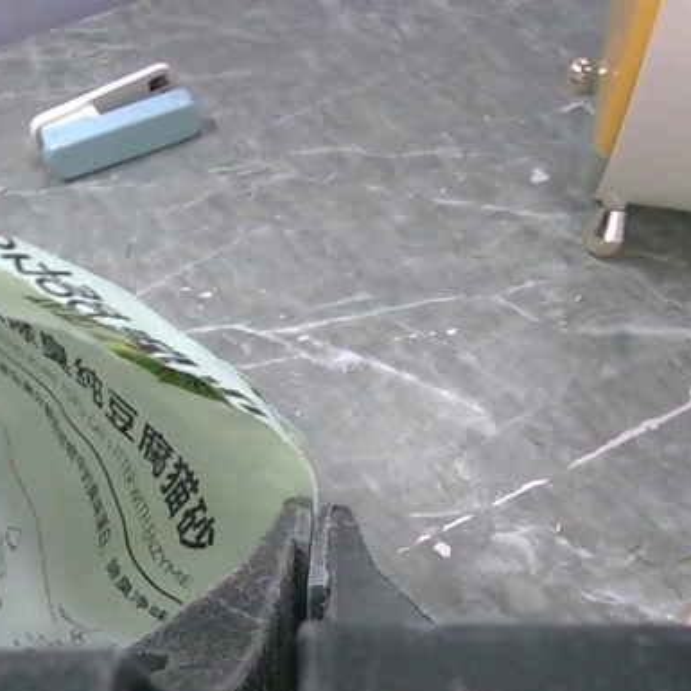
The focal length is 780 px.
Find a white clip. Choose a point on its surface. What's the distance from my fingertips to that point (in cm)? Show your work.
Where the fingertips would meet: at (321, 525), depth: about 14.9 cm
White clip: at (133, 88), depth: about 51.6 cm
Ahead = object depth - fingertip depth = 51.6 - 14.9 = 36.7 cm
Right of the fingertips: about -13.9 cm
Down from the fingertips: about -24.4 cm
Straight-line distance = sqrt(ahead^2 + right^2 + down^2) = sqrt(36.7^2 + (-13.9)^2 + (-24.4)^2) = 46.2 cm
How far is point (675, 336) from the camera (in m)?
0.424
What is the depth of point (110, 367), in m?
0.172
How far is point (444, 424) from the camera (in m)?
0.403
